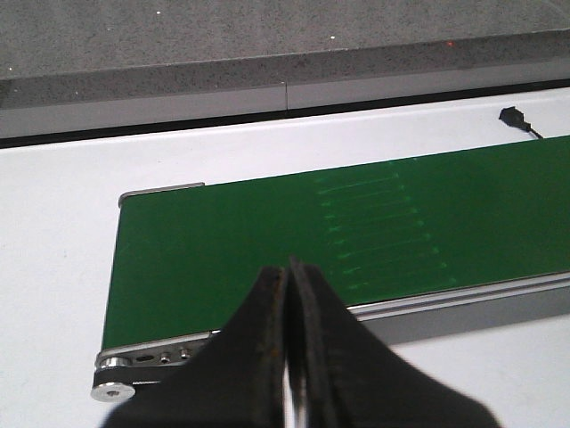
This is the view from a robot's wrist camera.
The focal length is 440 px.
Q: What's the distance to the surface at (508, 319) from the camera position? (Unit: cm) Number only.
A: 38.5
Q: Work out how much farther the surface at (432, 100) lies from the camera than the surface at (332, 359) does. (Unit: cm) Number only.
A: 55.1
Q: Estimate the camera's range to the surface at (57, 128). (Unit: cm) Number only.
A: 57.6
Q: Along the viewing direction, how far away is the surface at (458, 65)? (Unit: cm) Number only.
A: 57.9
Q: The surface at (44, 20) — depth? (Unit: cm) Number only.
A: 61.5
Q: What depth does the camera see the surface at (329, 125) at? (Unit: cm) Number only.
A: 59.4
